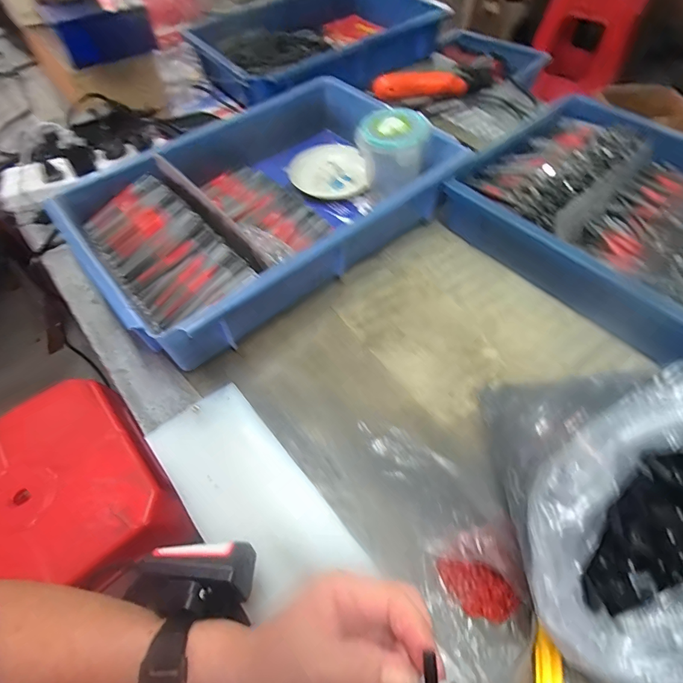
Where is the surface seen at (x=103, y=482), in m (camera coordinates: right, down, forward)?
(-0.311, 0.184, 0.532)

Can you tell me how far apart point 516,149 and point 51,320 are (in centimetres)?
128.5

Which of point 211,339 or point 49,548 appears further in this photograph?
point 49,548

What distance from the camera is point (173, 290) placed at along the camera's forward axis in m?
0.414

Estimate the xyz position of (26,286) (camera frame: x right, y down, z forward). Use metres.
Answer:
(-0.940, -0.163, 1.218)

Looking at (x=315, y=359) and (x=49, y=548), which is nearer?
(x=315, y=359)

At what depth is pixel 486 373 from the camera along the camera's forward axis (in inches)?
16.49

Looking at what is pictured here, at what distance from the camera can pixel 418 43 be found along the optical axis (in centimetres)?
77.0

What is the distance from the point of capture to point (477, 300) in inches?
18.65

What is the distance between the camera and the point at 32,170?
0.579 metres

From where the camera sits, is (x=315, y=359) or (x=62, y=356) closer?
(x=315, y=359)

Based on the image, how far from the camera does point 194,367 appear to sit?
0.420 m

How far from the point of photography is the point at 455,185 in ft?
1.589

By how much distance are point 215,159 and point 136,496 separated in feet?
1.574

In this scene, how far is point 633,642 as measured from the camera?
0.749 ft

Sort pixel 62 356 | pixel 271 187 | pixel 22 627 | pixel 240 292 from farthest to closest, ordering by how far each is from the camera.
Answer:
1. pixel 62 356
2. pixel 271 187
3. pixel 240 292
4. pixel 22 627

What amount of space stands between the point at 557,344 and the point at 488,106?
0.489 meters

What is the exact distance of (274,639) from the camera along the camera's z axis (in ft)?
0.727

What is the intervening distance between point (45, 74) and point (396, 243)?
2.723ft

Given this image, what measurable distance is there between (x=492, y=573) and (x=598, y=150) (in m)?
0.490

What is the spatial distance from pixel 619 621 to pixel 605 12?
203.8cm

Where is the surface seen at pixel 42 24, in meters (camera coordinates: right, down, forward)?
(-0.504, -0.533, 0.687)

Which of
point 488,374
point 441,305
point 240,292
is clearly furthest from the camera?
point 441,305
